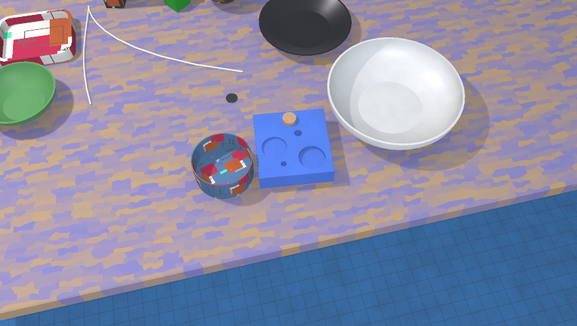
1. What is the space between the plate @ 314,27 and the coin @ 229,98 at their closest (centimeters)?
Approx. 10.8 centimetres.
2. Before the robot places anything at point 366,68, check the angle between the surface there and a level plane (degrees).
Approx. 29 degrees.
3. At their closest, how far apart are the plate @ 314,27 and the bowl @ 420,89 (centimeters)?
Approx. 3.9 centimetres.
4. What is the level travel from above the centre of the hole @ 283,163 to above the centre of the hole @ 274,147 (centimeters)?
Approx. 3.1 centimetres.
